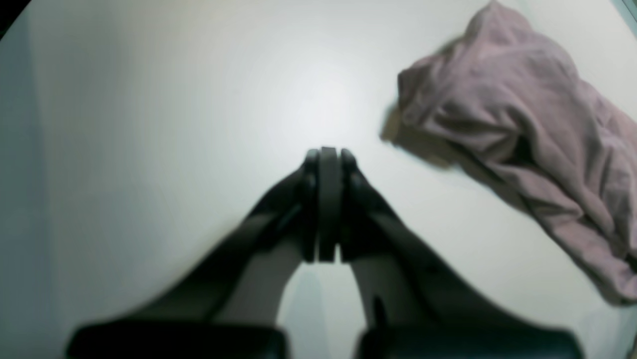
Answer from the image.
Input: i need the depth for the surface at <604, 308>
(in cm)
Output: 23.6 cm
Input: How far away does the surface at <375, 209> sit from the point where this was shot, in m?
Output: 0.084 m
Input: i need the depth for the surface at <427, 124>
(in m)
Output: 0.200 m
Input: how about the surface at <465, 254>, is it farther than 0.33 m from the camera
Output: No
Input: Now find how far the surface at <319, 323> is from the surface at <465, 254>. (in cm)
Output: 12.4 cm
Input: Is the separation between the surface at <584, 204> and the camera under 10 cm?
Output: No
